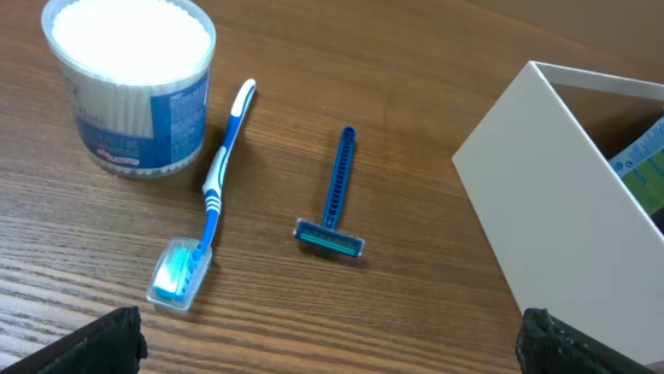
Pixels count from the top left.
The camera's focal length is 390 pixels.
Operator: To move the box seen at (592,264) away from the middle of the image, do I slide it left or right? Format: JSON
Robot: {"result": "right"}
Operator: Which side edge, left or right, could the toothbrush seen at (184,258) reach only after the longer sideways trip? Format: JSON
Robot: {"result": "right"}
